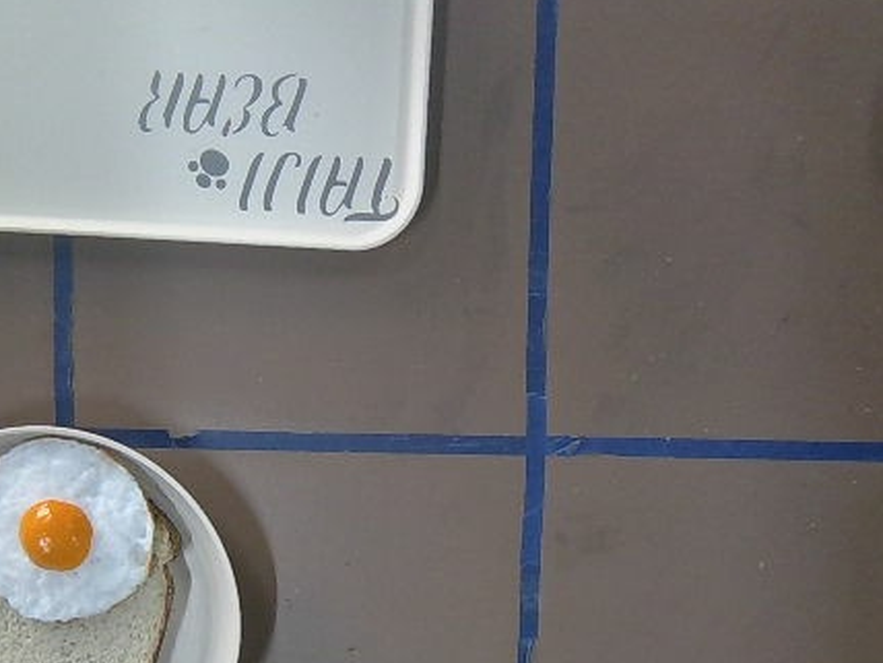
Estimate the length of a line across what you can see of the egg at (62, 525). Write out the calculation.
Actual size ≈ 9.2 cm
Edges: (62, 438), (62, 620)
Apparent size = 620 − 438 = 182 px
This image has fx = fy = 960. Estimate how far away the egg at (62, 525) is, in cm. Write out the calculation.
Distance = focal length × actual size / apparent size = 960 × 9.2 / 182 = 48.5 cm
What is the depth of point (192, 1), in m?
0.478
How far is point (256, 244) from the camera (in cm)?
48.3
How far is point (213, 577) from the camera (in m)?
0.496
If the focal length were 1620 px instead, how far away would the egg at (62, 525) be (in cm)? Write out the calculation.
Distance = focal length × actual size / apparent size = 1620 × 9.2 / 182 = 81.9 cm
